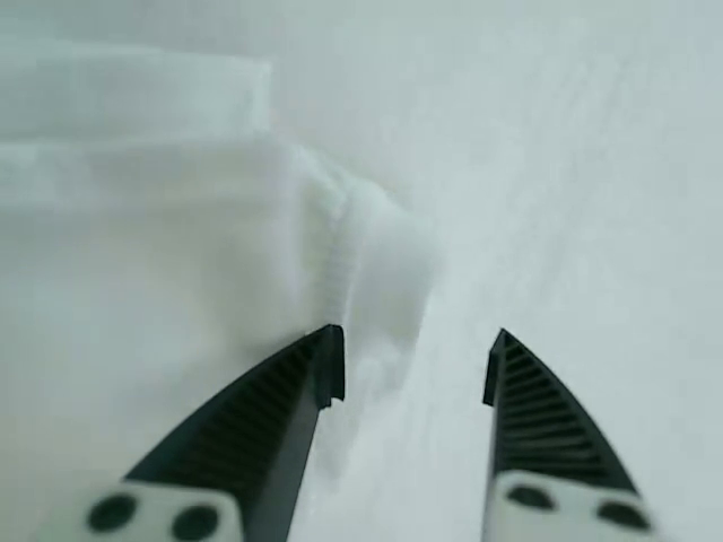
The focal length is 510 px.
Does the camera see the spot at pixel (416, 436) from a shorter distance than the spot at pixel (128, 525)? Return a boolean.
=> False
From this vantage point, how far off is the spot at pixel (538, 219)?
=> 14.3 cm.
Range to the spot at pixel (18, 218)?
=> 13.0 cm.
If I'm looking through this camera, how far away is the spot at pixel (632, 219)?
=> 14.6 cm.
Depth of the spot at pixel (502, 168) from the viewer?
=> 13.9 cm.
